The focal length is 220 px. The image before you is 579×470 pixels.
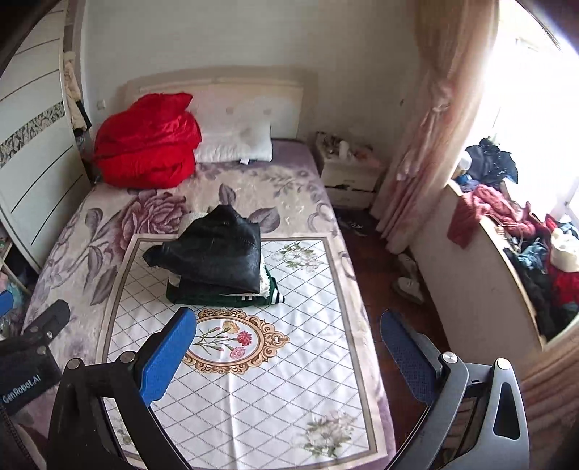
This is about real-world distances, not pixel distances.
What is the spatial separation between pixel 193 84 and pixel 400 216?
2.14 m

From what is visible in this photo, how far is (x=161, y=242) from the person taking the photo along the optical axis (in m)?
0.91

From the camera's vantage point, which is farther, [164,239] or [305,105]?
[305,105]

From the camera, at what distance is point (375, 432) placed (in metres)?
0.53

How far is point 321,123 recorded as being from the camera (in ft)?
6.43

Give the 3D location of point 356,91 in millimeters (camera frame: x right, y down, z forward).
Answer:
(711, -1521, 1705)

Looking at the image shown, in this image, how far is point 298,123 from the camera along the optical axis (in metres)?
1.94

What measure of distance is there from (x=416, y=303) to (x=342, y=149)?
152.5cm

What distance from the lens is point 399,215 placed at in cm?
172.1

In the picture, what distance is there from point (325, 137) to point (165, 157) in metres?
1.58

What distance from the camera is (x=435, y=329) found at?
134.2 centimetres

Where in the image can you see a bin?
[566, 252]

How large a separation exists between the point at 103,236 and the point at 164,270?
45.2cm

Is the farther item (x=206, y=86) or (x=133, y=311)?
(x=206, y=86)

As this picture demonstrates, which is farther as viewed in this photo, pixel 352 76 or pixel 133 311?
pixel 352 76

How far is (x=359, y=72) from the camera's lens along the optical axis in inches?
60.74

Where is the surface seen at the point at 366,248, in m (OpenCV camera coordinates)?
(0.723, 0.000, 1.885)

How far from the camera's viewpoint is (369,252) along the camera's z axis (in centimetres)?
186.7
